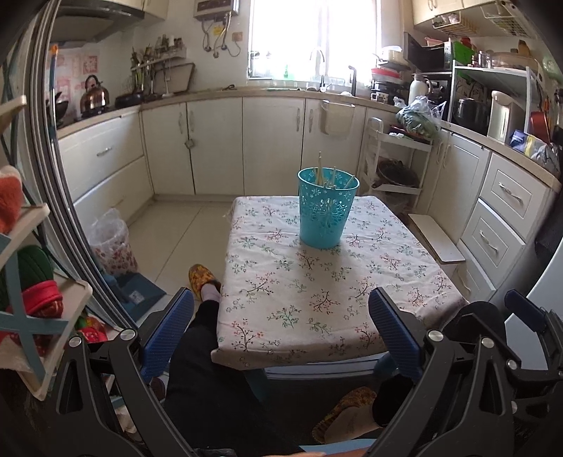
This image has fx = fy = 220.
- What is the distance between the camera and the spot at (201, 93)?
a. 1.071 meters b. 1.829 meters
- a
- What is the distance between the camera and the spot at (400, 102)?
a. 1.103 meters b. 2.524 meters c. 1.668 meters d. 3.819 meters
- a
- What is the distance between the camera and the spot at (437, 323)?
a. 0.667 meters b. 0.326 meters
- b
- What is the distance between the camera and the spot at (392, 90)?
a. 0.544 meters b. 2.572 meters c. 1.183 meters d. 5.590 meters
- c
- What is the distance between the camera and the spot at (280, 398)?
a. 0.278 meters b. 0.537 meters
- b
- What is the distance between the camera and the spot at (282, 351)?
a. 0.289 meters b. 0.594 meters
- a
- what depth is the spot at (285, 387) at
a. 0.260 meters b. 0.570 meters c. 0.119 meters
- b
